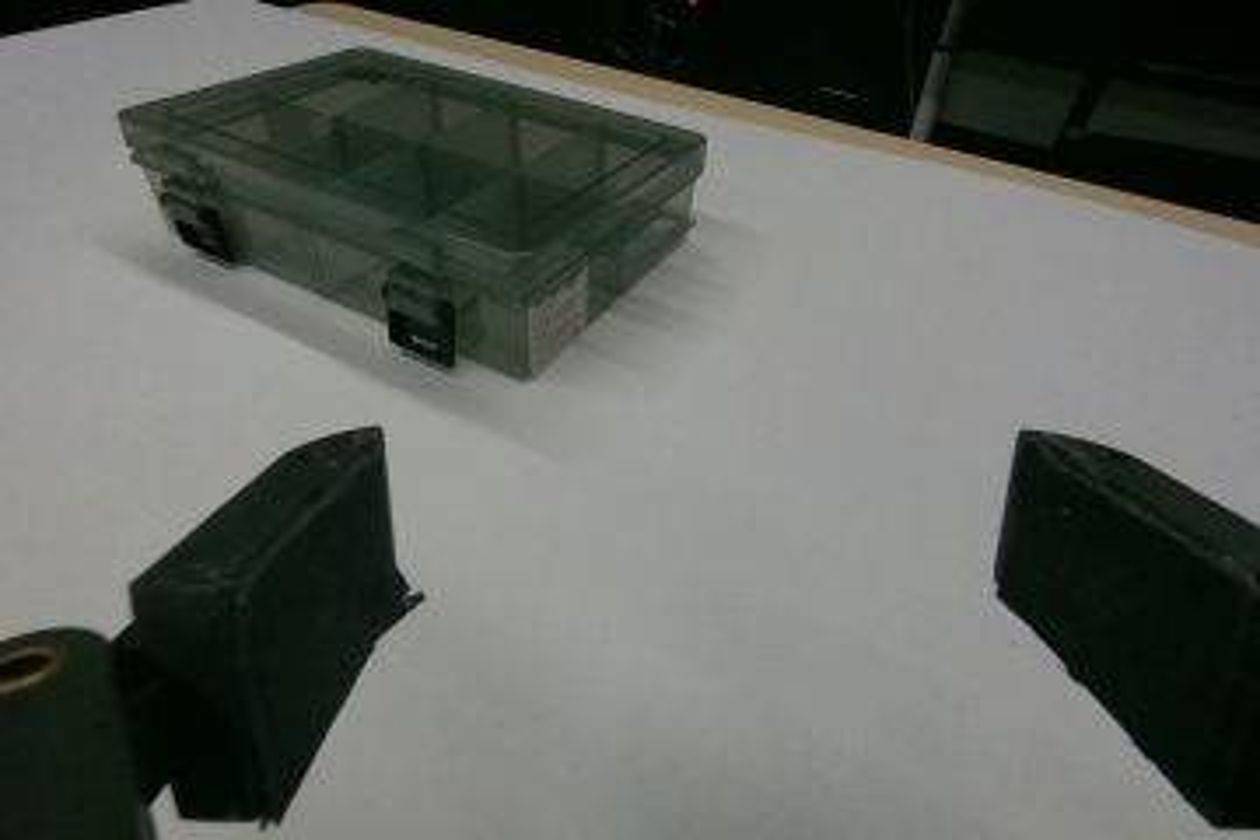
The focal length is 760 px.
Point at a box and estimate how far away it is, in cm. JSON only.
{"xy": [467, 201], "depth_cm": 27.1}
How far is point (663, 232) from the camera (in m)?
0.311
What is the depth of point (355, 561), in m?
0.083
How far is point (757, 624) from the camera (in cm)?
19.5
